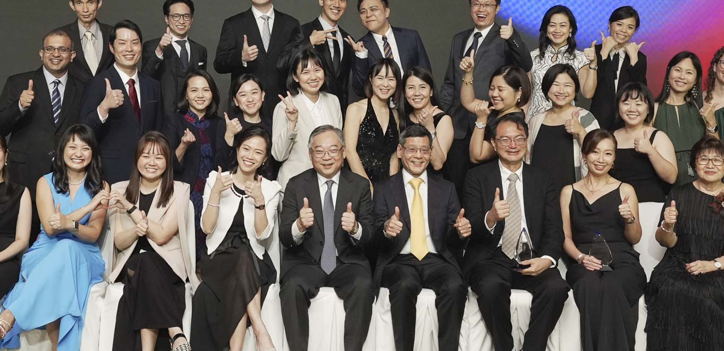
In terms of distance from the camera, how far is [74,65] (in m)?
5.61

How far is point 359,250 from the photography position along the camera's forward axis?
4.51 metres

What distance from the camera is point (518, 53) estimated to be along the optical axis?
5458 millimetres

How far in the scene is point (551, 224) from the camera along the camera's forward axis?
181 inches

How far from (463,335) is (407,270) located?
15.0 inches

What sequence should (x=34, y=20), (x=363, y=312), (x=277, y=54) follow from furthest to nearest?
(x=34, y=20) → (x=277, y=54) → (x=363, y=312)

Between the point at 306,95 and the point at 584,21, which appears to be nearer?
the point at 306,95

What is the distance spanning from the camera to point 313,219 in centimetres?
438

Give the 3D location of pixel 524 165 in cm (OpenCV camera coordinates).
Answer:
(77, -5, 468)

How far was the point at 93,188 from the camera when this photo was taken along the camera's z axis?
14.8ft

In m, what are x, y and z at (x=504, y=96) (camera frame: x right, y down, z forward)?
(0.71, -0.40, 4.93)

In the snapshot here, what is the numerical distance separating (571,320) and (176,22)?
265 centimetres

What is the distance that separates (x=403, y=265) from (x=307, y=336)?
0.55 metres

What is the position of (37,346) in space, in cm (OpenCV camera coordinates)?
(-144, 76, 437)

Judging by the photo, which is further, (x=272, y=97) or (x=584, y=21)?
(x=584, y=21)

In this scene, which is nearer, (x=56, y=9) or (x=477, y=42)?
(x=477, y=42)

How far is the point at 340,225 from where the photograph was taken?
14.7 ft

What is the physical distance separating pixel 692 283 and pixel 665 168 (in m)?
0.78

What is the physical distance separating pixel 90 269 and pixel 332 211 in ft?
3.71

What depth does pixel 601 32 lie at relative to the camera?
674 cm

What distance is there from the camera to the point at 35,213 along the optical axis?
489 cm

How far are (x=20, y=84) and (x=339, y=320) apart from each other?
2.32 metres

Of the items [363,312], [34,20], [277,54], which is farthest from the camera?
[34,20]
